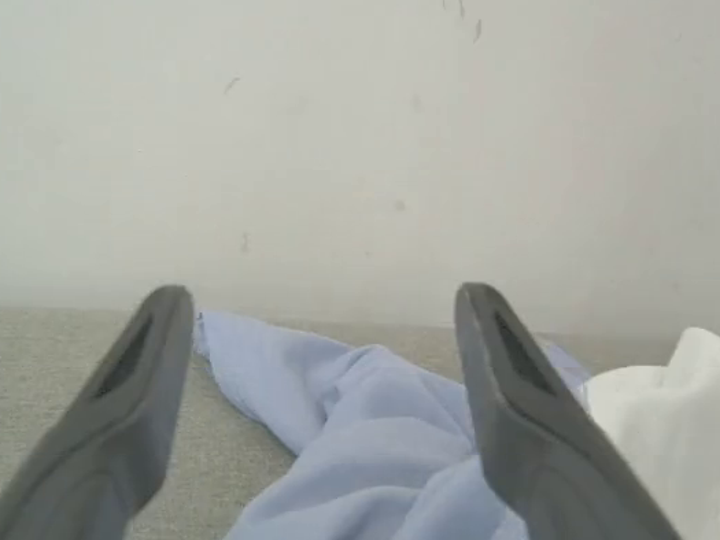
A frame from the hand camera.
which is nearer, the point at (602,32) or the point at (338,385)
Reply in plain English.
Of the point at (602,32) and the point at (338,385), nearest the camera position is the point at (338,385).
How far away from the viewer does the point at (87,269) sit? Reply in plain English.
In camera coordinates, the point at (87,269) has a depth of 0.54 metres.
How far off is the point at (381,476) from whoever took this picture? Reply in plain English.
The camera's distance to the point at (381,476) comes out to 0.26 metres.
